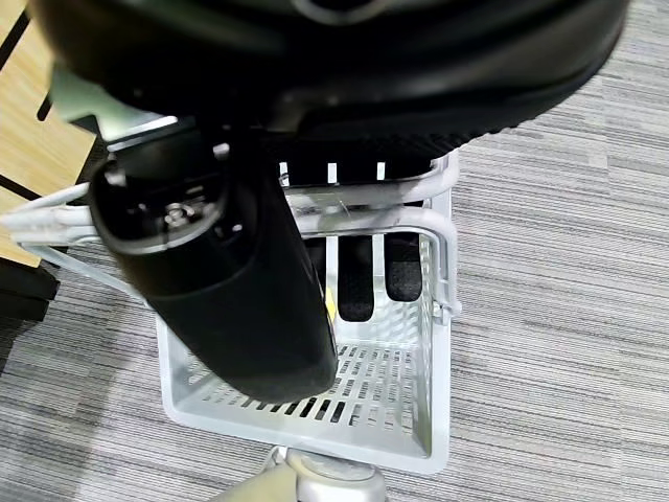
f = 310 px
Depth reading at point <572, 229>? ~68.8cm.
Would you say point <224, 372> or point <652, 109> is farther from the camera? Point <652, 109>.
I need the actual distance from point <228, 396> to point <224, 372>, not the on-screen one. ~29.0cm.
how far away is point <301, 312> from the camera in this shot ~7.6cm.
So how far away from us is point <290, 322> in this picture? ~7.3cm.
